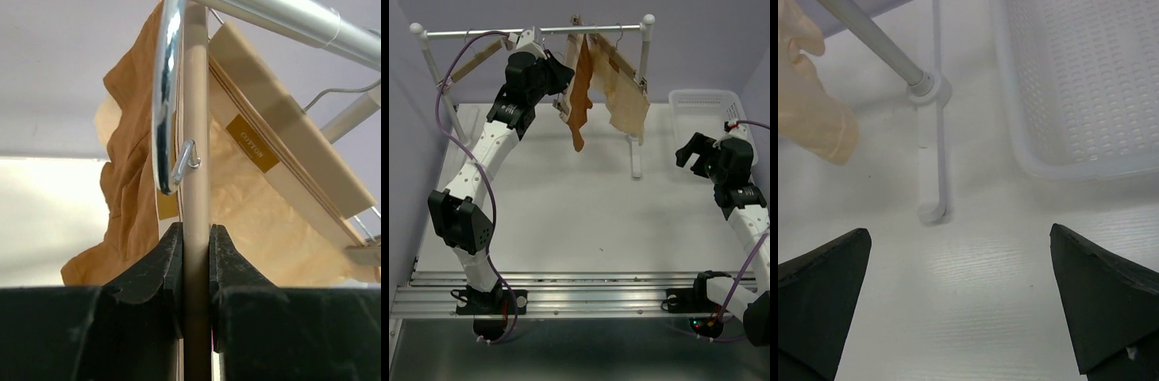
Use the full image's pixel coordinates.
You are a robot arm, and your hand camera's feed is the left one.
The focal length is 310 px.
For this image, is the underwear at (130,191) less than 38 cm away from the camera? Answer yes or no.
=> Yes.
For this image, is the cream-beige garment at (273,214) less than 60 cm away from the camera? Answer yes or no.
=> Yes.
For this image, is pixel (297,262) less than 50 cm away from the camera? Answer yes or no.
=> Yes.
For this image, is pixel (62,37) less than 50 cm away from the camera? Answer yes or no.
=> Yes.
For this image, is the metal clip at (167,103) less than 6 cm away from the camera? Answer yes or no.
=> No.
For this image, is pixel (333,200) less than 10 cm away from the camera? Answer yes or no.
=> No.
